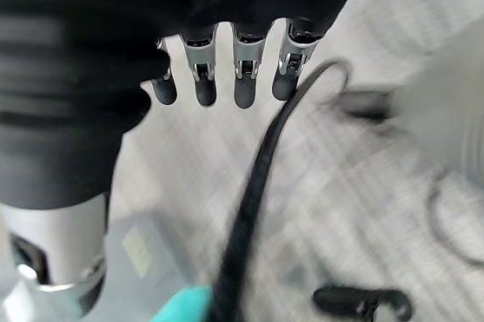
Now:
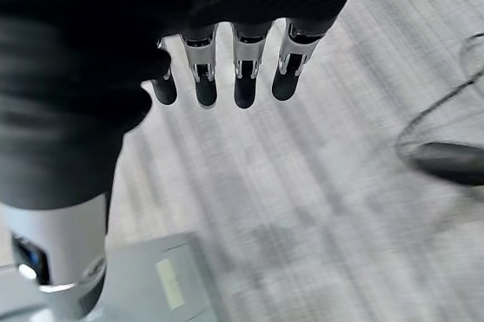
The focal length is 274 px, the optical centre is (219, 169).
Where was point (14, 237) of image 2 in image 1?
on the gripper
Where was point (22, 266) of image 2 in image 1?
on the gripper
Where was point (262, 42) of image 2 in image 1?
on the gripper
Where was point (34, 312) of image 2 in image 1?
hidden
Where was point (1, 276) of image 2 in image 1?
hidden
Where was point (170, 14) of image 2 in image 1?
on the gripper
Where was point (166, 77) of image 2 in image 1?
on the gripper
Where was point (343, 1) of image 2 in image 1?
on the gripper
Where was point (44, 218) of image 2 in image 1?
on the gripper
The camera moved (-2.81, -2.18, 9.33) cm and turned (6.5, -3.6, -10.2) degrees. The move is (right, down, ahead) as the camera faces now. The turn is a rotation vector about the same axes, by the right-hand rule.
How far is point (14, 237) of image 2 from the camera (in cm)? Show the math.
Match in image 1: it moves with the camera, so can't triangulate
Depth by eye ≈ 7.2 cm
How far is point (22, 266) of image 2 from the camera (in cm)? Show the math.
Match in image 1: it moves with the camera, so can't triangulate
Depth by eye ≈ 7.7 cm
